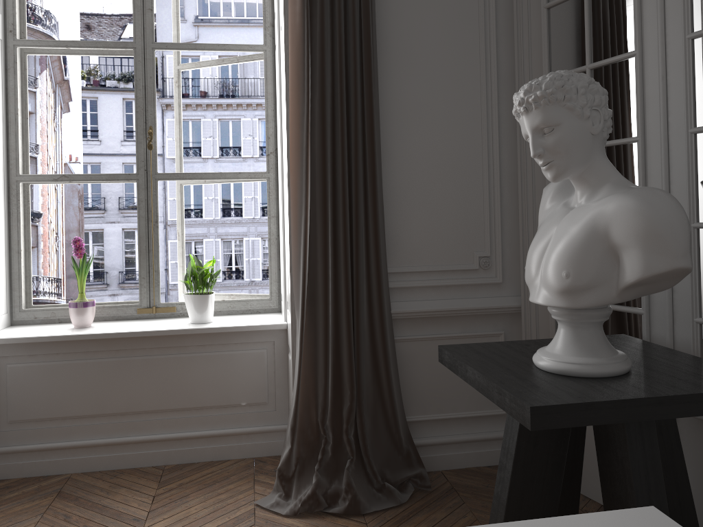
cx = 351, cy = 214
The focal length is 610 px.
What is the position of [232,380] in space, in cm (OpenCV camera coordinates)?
(-62, 86, 314)

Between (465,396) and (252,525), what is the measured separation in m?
1.15

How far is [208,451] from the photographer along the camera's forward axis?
10.2ft

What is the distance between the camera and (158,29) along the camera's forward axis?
618cm

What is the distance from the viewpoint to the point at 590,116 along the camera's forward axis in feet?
5.93

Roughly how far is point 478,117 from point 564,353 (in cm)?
149

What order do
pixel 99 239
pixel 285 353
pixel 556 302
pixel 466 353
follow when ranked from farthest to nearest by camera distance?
pixel 99 239, pixel 285 353, pixel 466 353, pixel 556 302

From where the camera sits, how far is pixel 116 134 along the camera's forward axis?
239 inches

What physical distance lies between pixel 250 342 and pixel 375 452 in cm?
87

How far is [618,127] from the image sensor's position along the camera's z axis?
2431mm

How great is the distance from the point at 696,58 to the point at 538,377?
1265mm

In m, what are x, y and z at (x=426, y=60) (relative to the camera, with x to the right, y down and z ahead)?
(0.37, -0.75, 2.97)

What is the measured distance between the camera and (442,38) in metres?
2.98

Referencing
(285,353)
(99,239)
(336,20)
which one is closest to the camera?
(336,20)

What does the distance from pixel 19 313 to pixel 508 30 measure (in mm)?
2960

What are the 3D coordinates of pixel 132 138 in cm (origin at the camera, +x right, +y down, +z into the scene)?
(-221, -76, 610)

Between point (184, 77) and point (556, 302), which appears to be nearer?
point (556, 302)

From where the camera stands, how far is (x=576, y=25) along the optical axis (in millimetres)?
2619

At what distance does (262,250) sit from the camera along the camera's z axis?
6.32 meters

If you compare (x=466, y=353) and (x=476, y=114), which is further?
(x=476, y=114)

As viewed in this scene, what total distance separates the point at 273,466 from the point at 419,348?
94 cm

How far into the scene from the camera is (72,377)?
301 cm

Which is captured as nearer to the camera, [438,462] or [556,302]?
[556,302]
